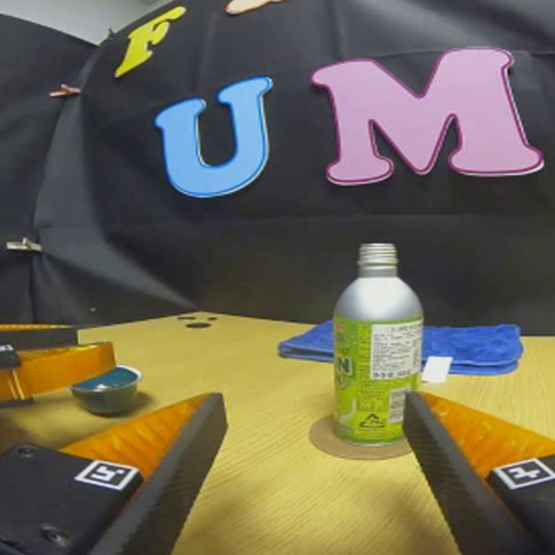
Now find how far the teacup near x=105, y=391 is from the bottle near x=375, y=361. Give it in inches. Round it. 10 in
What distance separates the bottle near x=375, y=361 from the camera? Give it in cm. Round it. 23 cm
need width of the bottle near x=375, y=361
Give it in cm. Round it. 6 cm
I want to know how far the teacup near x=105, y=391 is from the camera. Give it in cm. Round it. 27 cm
